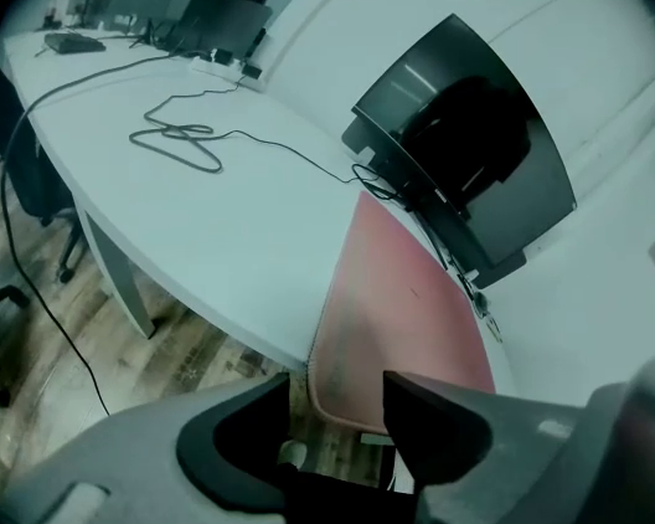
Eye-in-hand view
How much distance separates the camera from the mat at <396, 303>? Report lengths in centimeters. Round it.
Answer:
~20 cm
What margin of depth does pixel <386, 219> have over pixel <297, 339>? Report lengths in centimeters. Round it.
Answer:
~25 cm
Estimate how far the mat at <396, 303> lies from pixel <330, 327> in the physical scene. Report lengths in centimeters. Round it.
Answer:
~10 cm
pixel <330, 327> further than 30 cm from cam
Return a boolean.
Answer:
false
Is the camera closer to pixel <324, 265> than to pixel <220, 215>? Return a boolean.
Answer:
false
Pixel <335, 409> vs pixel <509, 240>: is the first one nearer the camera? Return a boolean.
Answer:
true
